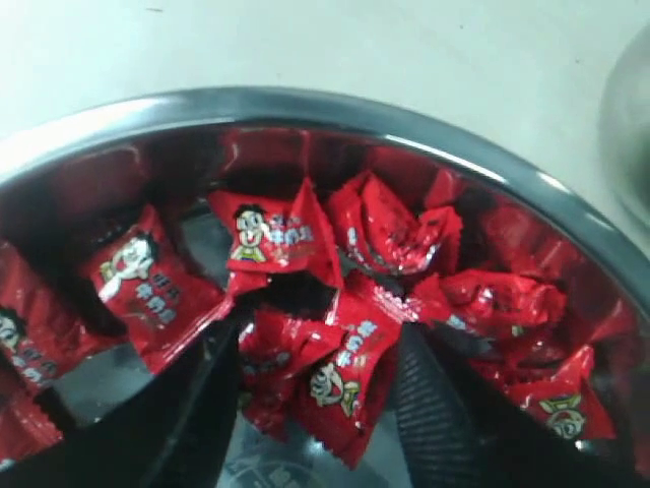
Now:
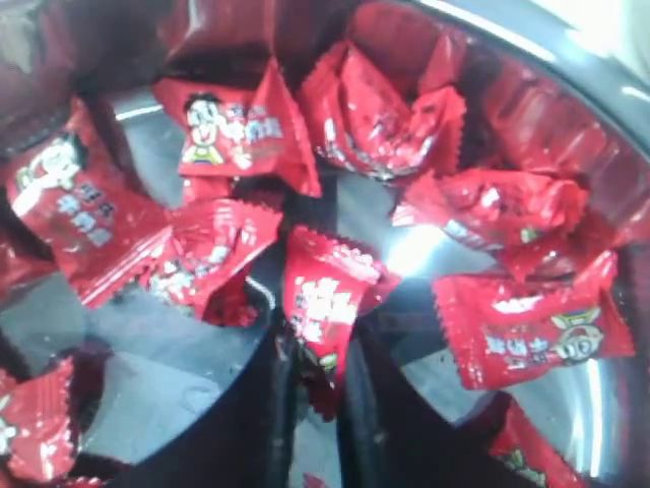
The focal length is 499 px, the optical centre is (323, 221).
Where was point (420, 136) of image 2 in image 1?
[426, 244]
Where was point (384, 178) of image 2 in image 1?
[396, 275]
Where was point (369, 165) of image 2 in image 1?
[383, 265]
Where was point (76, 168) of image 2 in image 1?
[150, 261]
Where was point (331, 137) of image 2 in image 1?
[353, 242]
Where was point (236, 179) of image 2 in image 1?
[273, 274]
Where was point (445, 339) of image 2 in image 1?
hidden
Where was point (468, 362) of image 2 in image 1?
hidden
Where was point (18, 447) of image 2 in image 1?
out of view
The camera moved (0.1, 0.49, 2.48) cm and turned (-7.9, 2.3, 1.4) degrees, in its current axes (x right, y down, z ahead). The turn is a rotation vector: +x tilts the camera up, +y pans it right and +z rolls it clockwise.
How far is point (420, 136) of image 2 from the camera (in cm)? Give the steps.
In image 1: (426, 244)
Lens distortion: small
Corrected for the turn = (426, 244) rotated by (7.9, -2.3, -1.4) degrees = (405, 173)
Parallax in y = 173 - 136 = 37 px
Pixels from centre = 173 - 221 = -48 px
Depth = (focal length * move down - pixels from centre * move ahead) / parallax = (499 * 0.49 - (-48) * 2.48) / 37 = (244.51 - (-119.04)) / 37 = 363.55 / 37 = 9.8 cm
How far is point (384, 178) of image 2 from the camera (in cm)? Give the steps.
In image 1: (396, 275)
Lens distortion: small
Corrected for the turn = (396, 275) rotated by (7.9, -2.3, -1.4) degrees = (376, 204)
Parallax in y = 204 - 178 = 26 px
Pixels from centre = 204 - 221 = -17 px
Depth = (focal length * move down - pixels from centre * move ahead) / parallax = (499 * 0.49 - (-17) * 2.48) / 26 = (244.51 - (-42.16)) / 26 = 286.67 / 26 = 11.0 cm
